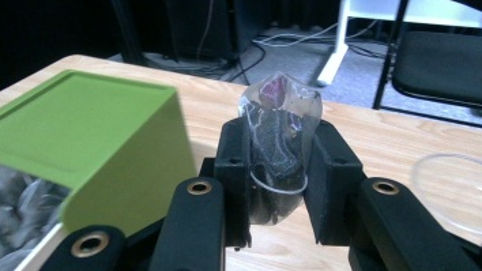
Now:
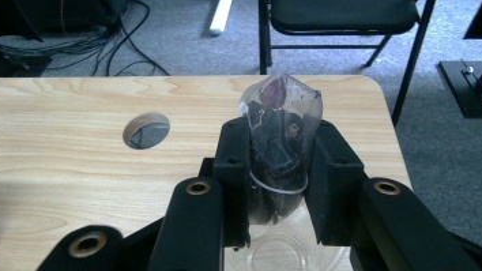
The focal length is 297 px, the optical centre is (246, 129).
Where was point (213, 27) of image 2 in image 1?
[320, 79]
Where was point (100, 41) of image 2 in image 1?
[219, 71]
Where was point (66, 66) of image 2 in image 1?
hidden
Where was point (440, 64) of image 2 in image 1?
out of view
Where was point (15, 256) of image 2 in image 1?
hidden
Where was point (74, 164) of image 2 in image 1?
hidden
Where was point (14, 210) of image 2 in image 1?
hidden
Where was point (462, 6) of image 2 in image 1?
out of view
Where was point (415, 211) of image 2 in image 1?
on the gripper
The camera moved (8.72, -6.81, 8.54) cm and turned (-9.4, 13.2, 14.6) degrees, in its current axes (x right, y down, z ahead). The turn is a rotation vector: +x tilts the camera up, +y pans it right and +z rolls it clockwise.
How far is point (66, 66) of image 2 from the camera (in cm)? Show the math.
Same point in image 1: hidden, so can't triangulate
Depth by eye ≈ 140.8 cm
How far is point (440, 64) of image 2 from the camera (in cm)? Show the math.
Same point in image 1: out of view, so can't triangulate
Depth by eye ≈ 124.0 cm
